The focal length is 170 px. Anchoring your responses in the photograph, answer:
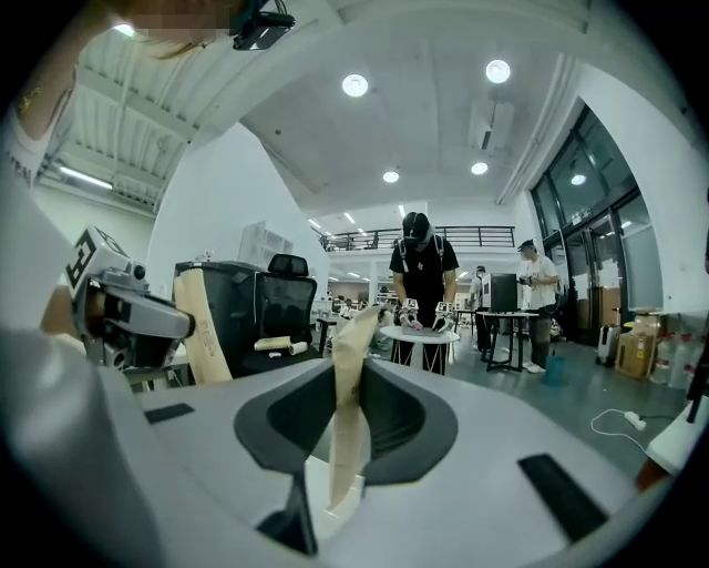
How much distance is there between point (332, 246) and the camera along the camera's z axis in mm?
7402

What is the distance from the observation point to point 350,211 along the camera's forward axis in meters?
7.007

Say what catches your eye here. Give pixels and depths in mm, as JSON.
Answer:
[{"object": "round table", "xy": [418, 337], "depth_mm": 840}]

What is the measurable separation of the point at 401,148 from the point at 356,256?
4076mm

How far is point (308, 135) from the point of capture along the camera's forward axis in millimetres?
4089

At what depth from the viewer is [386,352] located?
253.4 centimetres

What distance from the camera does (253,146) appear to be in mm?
2279

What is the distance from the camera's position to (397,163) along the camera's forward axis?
495.3 cm

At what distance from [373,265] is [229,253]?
14.927 ft

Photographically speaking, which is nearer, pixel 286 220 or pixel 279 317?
pixel 279 317

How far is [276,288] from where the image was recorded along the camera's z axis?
133.9 centimetres

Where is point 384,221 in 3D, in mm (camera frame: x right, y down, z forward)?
(1584, -2878, 7756)

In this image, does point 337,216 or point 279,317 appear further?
point 337,216

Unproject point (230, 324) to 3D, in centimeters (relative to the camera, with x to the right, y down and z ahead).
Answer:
(-88.9, 32.1, 104.7)

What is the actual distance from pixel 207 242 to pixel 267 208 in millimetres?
1453

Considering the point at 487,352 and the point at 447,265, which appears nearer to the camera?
the point at 447,265

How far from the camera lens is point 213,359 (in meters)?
0.127

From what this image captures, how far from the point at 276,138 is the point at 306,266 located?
5.483 metres
